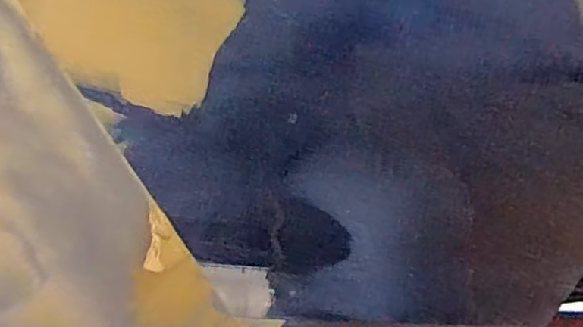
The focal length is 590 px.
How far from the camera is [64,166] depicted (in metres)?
0.230

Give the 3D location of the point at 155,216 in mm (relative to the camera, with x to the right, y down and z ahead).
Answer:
(-57, 23, 246)

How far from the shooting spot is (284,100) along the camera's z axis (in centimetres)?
48.0

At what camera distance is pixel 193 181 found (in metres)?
0.441

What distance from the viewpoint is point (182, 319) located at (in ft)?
0.885

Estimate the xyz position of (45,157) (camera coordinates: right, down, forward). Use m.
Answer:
(-0.095, -0.001, 0.226)

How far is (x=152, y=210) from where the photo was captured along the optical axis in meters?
0.245

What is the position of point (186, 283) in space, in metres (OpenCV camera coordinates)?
(-0.048, 0.055, 0.265)

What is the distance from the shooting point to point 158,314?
26.5 cm

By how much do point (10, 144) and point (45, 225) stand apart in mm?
36

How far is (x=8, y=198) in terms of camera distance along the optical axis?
227 millimetres

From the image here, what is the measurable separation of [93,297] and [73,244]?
26 mm

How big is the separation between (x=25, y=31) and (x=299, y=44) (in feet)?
0.953

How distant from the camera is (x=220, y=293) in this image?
50.3 cm

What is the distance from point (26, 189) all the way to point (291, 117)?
0.278 meters

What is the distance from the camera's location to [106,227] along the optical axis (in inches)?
9.61
